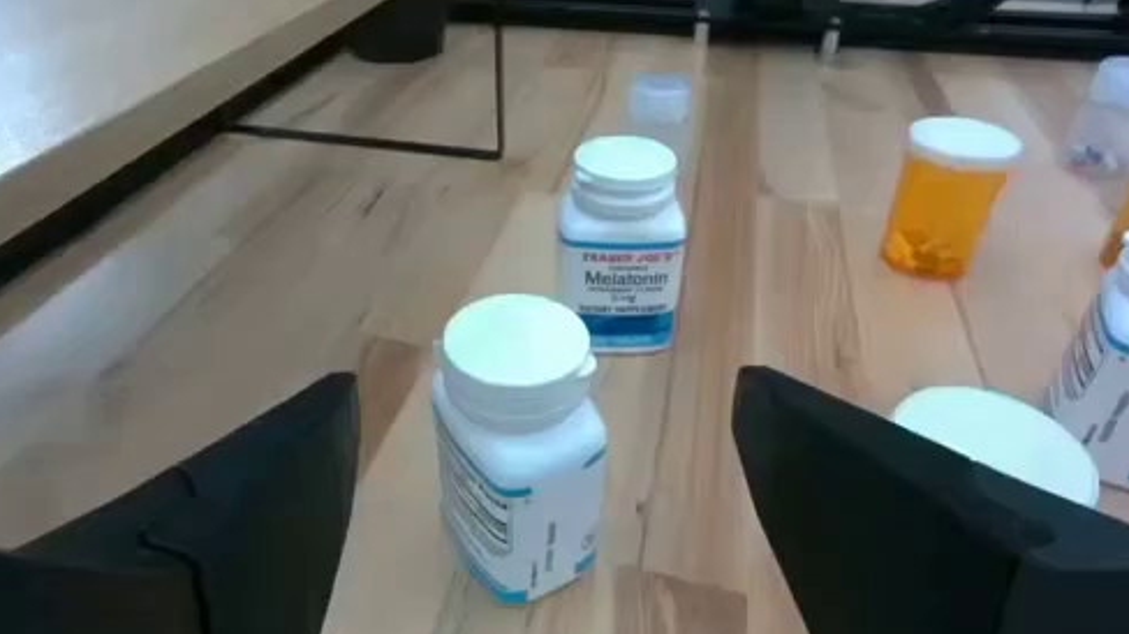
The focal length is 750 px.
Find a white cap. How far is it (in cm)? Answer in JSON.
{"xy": [961, 142], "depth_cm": 32.9}
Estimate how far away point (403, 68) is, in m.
0.63
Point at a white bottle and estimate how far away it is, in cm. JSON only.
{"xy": [524, 436], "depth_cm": 19.3}
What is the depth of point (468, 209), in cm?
42.8
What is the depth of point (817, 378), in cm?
30.4
